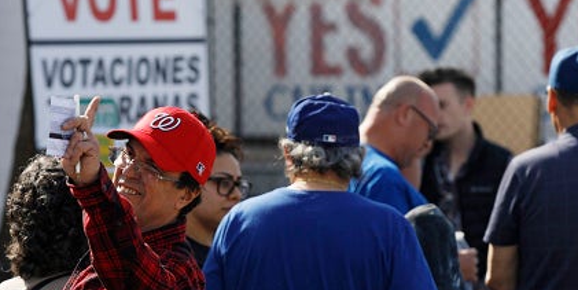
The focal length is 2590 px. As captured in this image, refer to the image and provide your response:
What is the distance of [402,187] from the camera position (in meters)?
9.53

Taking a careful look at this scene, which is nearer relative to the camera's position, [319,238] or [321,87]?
[319,238]

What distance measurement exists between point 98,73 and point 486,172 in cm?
237

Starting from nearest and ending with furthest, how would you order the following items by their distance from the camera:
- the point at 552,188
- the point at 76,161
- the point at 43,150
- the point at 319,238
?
the point at 76,161
the point at 319,238
the point at 552,188
the point at 43,150

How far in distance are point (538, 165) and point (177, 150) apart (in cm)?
346

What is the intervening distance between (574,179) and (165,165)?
11.4 ft

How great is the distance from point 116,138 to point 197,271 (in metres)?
0.39

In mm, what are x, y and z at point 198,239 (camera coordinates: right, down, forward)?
(-331, 346, 9460)

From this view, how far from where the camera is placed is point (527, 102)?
2036cm

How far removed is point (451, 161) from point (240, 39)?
649 centimetres

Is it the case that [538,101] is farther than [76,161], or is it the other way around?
[538,101]

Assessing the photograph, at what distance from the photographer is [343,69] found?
69.7ft

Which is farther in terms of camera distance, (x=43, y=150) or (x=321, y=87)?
(x=321, y=87)

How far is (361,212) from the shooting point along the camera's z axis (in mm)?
7437

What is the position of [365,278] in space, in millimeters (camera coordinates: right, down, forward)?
(219, 379, 7356)

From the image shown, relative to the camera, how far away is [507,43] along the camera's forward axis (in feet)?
69.3

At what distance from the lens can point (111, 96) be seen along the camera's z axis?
44.5 ft

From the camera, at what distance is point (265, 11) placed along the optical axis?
21417mm

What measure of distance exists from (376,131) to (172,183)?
4014mm

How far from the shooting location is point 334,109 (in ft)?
25.3

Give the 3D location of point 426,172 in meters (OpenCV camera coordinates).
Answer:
(0.75, 0.15, 14.08)

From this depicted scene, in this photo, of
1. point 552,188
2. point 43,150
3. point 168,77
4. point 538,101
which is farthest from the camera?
point 538,101

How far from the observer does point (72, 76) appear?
13.0 m
